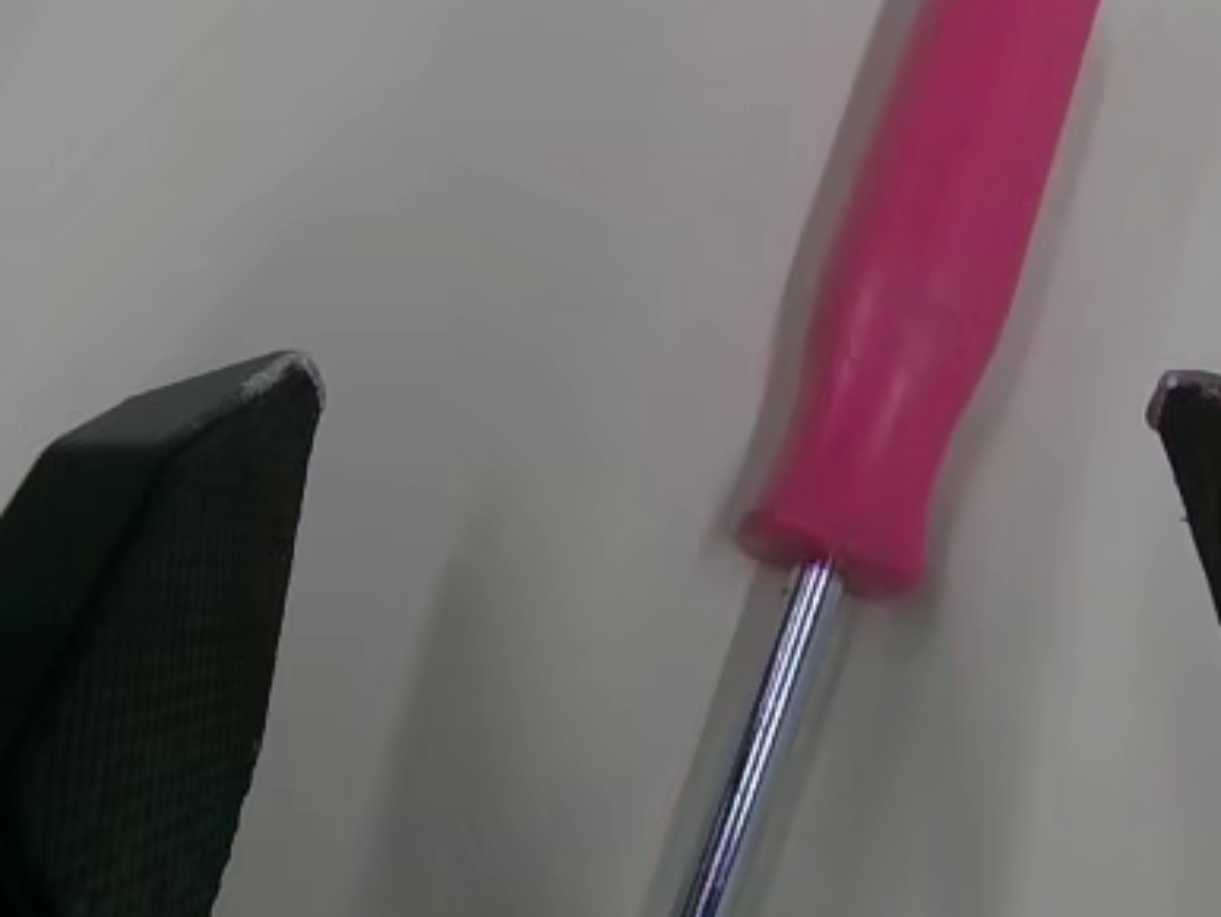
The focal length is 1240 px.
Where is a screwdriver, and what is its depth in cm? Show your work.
Position in the image: (925, 257)
Edge pixels: (777, 463), (928, 510)
Span in the image = √((928 − 777)² + (510 − 463)²) = 158 px
True span ≈ 1.7 cm
Depth = focal length × true span ÷ span in the image = 1240 × 1.7 ÷ 158 = 13.3 cm
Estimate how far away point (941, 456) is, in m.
0.138
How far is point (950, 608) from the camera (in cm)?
13.7
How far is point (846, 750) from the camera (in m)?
0.131
